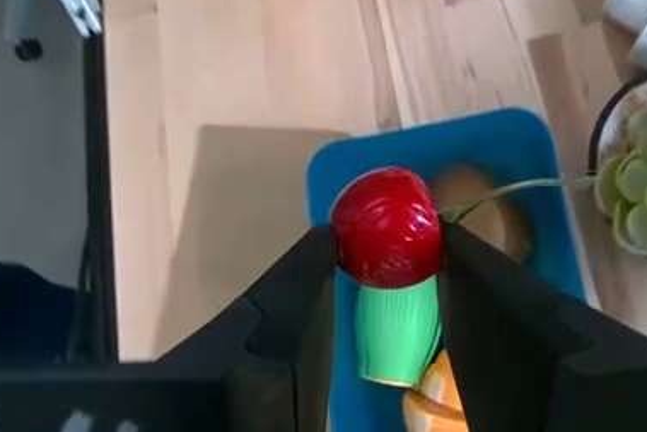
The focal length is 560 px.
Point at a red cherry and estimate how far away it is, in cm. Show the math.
Pixel: (384, 217)
Opposite edges: (385, 168), (385, 287)
Size in pixels = 287 - 168 = 119 px
Real size ≈ 2.2 cm
Distance from the camera = focal length × real size / size in pixels = 560 × 2.2 / 119 = 10.4 cm
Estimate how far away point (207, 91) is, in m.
0.411
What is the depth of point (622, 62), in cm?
32.5
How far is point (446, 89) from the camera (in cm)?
35.5
